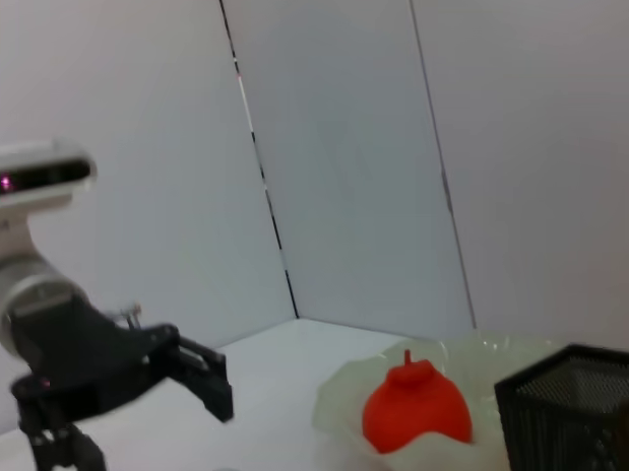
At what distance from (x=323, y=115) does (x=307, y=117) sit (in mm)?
41

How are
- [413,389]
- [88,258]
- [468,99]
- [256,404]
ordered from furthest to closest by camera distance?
[88,258] > [256,404] > [468,99] > [413,389]

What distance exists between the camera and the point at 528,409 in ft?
1.092

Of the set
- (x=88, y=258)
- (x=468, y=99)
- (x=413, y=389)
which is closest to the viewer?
(x=413, y=389)

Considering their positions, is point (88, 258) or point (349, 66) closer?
point (349, 66)

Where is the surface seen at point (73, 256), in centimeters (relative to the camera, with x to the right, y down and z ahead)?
(-33.9, 2.9, 87.3)

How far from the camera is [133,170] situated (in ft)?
2.993

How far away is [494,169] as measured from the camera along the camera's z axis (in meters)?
0.620

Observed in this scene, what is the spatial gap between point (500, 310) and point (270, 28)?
51.4cm

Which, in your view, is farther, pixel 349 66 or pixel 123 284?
pixel 123 284

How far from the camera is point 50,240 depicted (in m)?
0.857

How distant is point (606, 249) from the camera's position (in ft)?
1.779

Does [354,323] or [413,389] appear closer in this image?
[413,389]

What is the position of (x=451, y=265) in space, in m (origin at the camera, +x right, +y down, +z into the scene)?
(0.158, 0.035, 0.708)

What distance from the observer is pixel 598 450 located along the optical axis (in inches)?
11.91

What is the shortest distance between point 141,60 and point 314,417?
626mm

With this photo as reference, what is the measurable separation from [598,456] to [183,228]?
29.26 inches

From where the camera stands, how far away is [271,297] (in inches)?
40.61

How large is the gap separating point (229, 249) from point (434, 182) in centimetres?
41.2

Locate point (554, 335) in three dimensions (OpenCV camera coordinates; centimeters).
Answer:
(23.8, 9.9, 61.4)

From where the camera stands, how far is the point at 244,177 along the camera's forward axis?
39.53 inches

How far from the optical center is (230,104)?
3.247ft

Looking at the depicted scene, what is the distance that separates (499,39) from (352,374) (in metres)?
0.342
